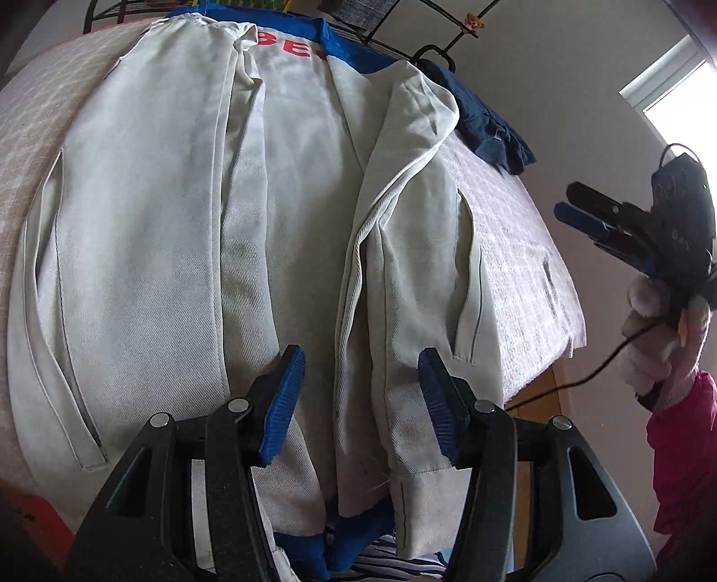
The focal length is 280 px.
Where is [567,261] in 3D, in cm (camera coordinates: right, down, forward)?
(86.7, -10.1, 90.8)

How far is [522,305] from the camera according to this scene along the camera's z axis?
0.289 meters

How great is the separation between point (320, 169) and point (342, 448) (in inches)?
7.26

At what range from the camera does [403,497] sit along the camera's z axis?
0.359 ft

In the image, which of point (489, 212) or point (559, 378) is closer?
point (489, 212)

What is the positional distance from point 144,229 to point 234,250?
48 millimetres

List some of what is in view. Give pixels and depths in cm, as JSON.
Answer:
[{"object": "large white jacket", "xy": [179, 233], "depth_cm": 10.8}]

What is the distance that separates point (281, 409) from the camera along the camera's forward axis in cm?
8.6

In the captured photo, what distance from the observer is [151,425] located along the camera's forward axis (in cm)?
6.2

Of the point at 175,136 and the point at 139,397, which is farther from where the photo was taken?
the point at 175,136

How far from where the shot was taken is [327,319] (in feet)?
0.485

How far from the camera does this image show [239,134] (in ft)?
0.501

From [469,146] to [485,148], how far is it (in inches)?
1.51

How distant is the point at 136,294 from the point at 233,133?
0.403ft

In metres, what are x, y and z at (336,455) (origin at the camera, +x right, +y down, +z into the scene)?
(-0.011, 0.085, 0.119)

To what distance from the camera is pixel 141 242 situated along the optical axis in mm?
97

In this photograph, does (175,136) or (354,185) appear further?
(354,185)

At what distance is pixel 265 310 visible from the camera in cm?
11.7
